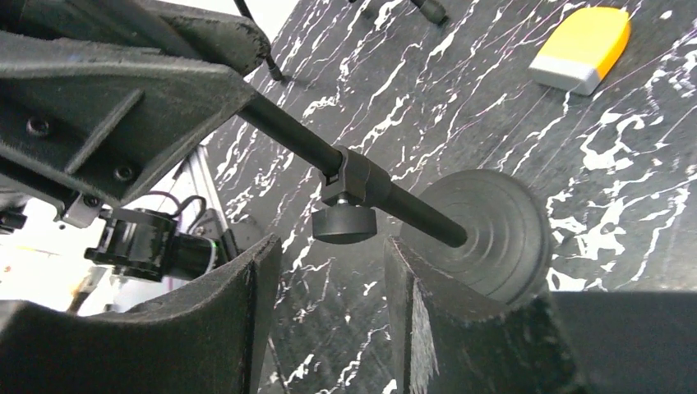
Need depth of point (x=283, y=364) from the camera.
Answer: 352 mm
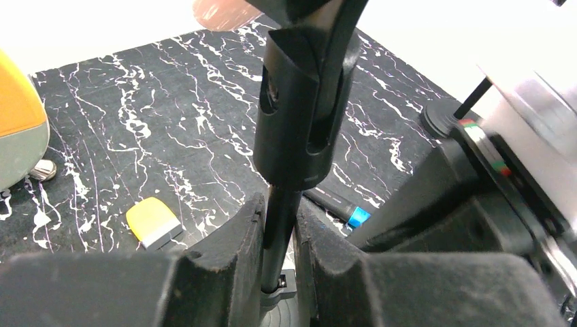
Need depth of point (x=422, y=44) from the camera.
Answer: 634 mm
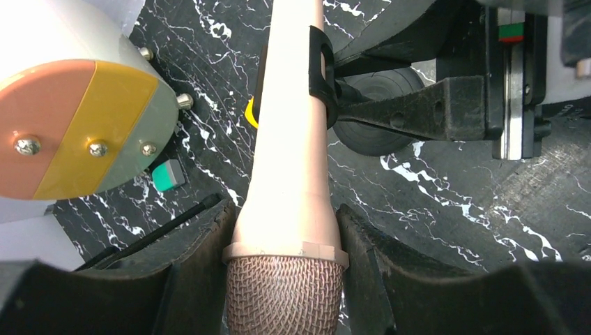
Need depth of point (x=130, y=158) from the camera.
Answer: 453 mm
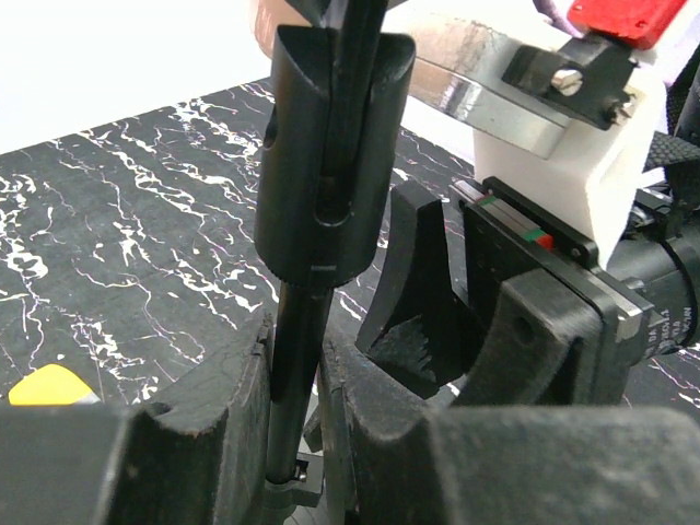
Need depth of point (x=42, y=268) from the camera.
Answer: 392 mm
